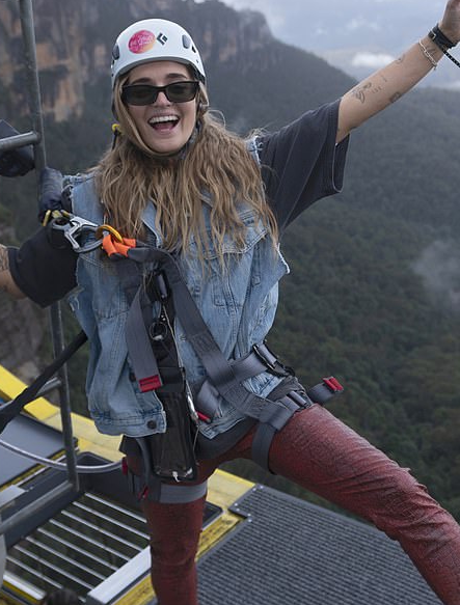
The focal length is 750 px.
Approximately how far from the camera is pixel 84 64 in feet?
172

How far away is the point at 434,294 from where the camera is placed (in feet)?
135

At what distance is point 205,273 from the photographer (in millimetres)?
1904

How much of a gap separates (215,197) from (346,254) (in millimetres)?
38766

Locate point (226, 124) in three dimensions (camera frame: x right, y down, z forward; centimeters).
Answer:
(-1, -50, 211)

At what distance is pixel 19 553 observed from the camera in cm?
357

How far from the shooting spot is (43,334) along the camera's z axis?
30818 mm

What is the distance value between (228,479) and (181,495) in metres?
1.78

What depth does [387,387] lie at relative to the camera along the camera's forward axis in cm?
3267

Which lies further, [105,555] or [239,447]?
[105,555]

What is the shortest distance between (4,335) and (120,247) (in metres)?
26.5

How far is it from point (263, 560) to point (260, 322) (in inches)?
65.4

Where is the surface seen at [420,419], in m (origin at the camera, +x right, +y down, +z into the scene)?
(7.25, 4.48, 28.50)

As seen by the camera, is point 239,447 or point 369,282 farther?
point 369,282

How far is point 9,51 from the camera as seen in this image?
43818 millimetres

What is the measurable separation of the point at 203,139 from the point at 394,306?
37772 mm

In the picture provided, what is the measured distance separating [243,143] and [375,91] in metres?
0.36

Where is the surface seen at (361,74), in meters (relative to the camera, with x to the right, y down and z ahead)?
(10.38, -17.96, 60.28)

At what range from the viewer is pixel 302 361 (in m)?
30.3

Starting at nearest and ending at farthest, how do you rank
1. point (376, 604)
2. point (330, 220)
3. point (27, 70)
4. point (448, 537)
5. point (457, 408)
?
point (448, 537), point (27, 70), point (376, 604), point (457, 408), point (330, 220)

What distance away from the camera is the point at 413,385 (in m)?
31.3

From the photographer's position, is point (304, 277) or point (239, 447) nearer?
point (239, 447)

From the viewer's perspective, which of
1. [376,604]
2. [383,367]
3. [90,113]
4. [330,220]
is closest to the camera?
[376,604]
